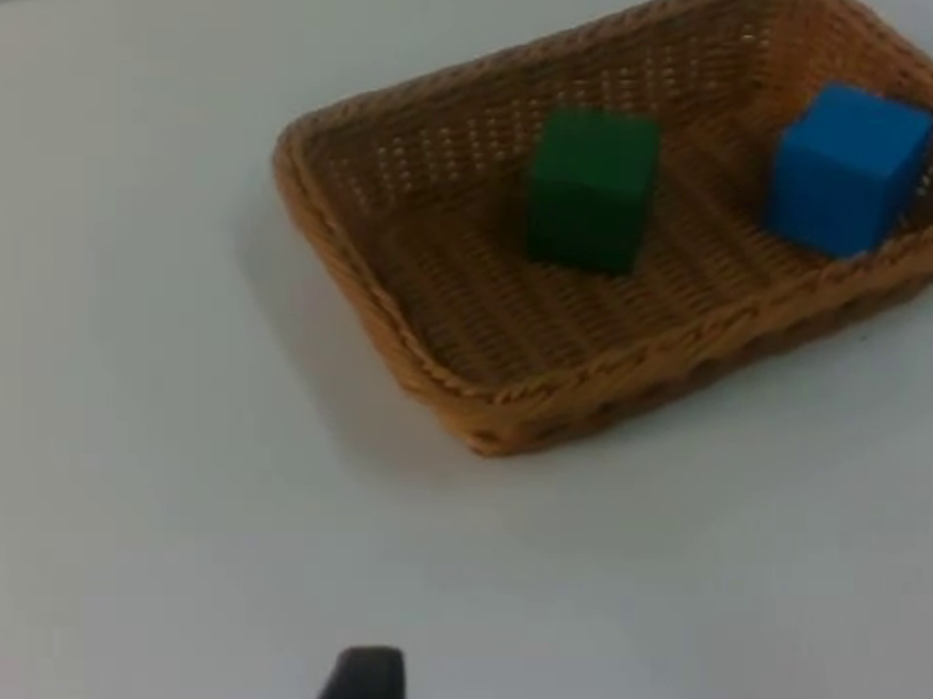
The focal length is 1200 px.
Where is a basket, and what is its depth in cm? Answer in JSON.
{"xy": [529, 356], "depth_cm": 50.6}
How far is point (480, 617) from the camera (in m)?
0.44
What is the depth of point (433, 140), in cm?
55.2
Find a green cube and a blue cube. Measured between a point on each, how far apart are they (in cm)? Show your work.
Green cube: pixel (594, 169), depth ≈ 50.5 cm
Blue cube: pixel (851, 158), depth ≈ 50.4 cm
Difference across the image ≈ 10.6 cm
Depth difference = 50.5 − 50.4 = 0.1 cm
Straight-line distance = √(difference across the image² + depth difference²) = √(10.6² + 0.1²) = 10.6 cm
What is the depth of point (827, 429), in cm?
49.3
